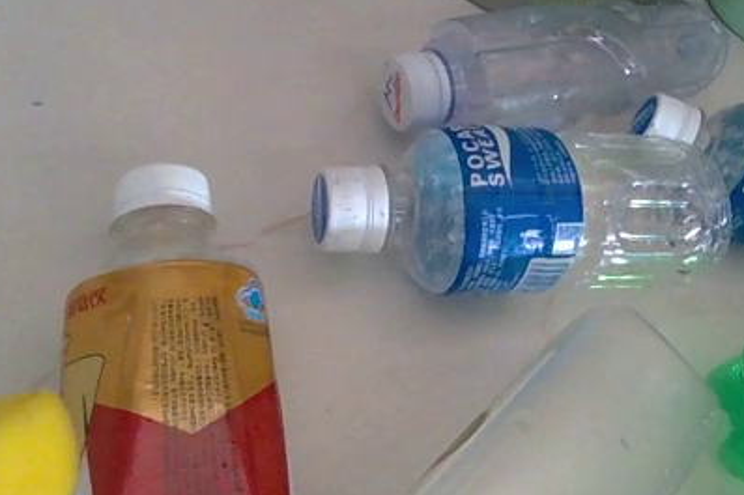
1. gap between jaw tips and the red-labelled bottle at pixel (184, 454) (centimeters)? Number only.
11.0
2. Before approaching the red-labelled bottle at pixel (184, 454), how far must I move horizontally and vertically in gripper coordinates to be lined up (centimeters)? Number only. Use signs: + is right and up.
-6.1, -7.0
